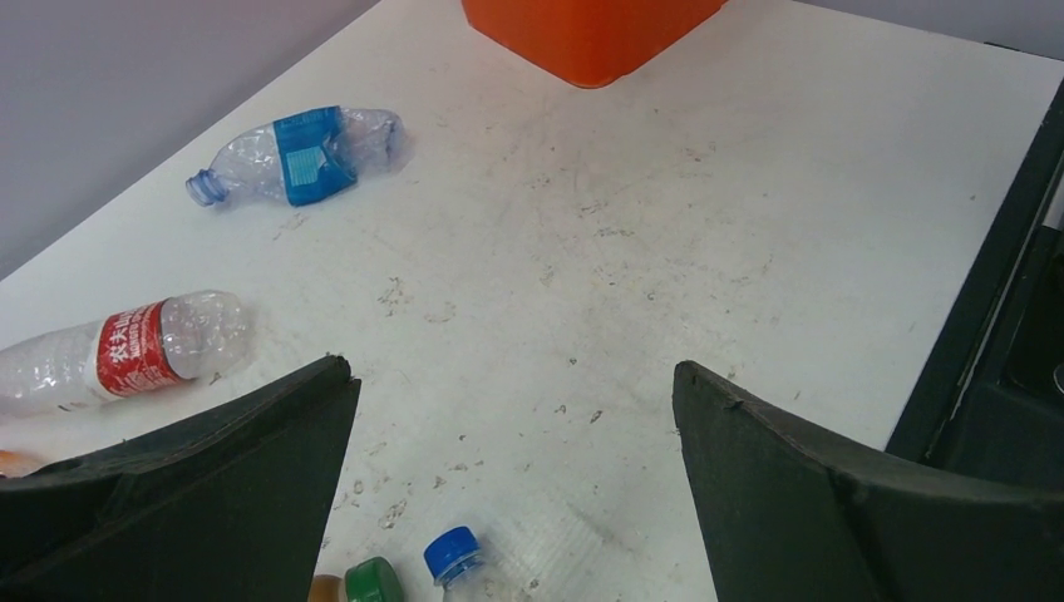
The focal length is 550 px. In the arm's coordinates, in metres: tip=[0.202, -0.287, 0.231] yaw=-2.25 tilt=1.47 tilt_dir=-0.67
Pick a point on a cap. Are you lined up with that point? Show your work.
Cap: pixel (456, 546)
Going straight down, the gripper lands at: (566, 533)
Gap right in the image ≈ -0.059 m
Gap up in the image ≈ -0.013 m
Image right, in the arm's axes = (cos(yaw), sin(yaw)) = (cos(-2.25), sin(-2.25)) = (-0.628, -0.778)
Image up, in the arm's axes = (-sin(yaw), cos(yaw)) = (0.778, -0.628)
Move = gap right · image right + gap up · image up = -0.059 · (-0.628, -0.778) + (-0.013) · (0.778, -0.628) = (0.027, 0.054) m
Target = tip + move = (0.202, -0.287) + (0.027, 0.054) = (0.229, -0.233) m
Distance to move = √(0.027² + 0.054²) = 0.060 m
Lined up (within 0.02 m)? 0.060 ≥ 0.02, so no
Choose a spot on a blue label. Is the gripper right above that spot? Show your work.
Blue label: pixel (319, 176)
Going straight down, the gripper lands at: (566, 533)
Gap right in the image ≈ -0.219 m
Gap up in the image ≈ 0.309 m
Image right, in the arm's axes = (cos(yaw), sin(yaw)) = (cos(-2.25), sin(-2.25)) = (-0.628, -0.778)
Image up, in the arm's axes = (-sin(yaw), cos(yaw)) = (0.778, -0.628)
Move = gap right · image right + gap up · image up = -0.219 · (-0.628, -0.778) + 0.309 · (0.778, -0.628) = (0.378, -0.024) m
Target = tip + move = (0.202, -0.287) + (0.378, -0.024) = (0.580, -0.311) m
Distance to move = √(0.378² + (-0.024)²) = 0.379 m
Lined up (within 0.02 m)? 0.379 ≥ 0.02, so no
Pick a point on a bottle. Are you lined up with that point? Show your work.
Bottle: pixel (171, 341)
Going straight down, the gripper lands at: (566, 533)
Gap right in the image ≈ -0.282 m
Gap up in the image ≈ 0.126 m
Image right, in the arm's axes = (cos(yaw), sin(yaw)) = (cos(-2.25), sin(-2.25)) = (-0.628, -0.778)
Image up, in the arm's axes = (-sin(yaw), cos(yaw)) = (0.778, -0.628)
Move = gap right · image right + gap up · image up = -0.282 · (-0.628, -0.778) + 0.126 · (0.778, -0.628) = (0.275, 0.140) m
Target = tip + move = (0.202, -0.287) + (0.275, 0.140) = (0.477, -0.147) m
Distance to move = √(0.275² + 0.140²) = 0.309 m
Lined up (within 0.02 m)? 0.309 ≥ 0.02, so no
